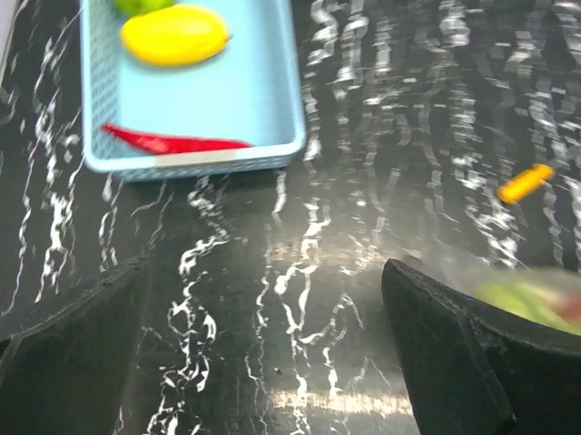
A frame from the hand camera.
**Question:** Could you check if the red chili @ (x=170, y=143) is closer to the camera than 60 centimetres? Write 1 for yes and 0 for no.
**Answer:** 1

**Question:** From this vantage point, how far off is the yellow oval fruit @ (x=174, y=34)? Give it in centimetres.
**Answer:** 43.3 centimetres.

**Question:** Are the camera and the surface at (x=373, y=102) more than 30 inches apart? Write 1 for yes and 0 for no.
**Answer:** 0

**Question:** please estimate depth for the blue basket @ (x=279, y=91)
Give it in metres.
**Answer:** 0.456 metres.

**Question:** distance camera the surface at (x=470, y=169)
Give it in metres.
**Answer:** 0.476 metres.

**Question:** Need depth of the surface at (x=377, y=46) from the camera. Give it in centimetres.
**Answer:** 50.3 centimetres.

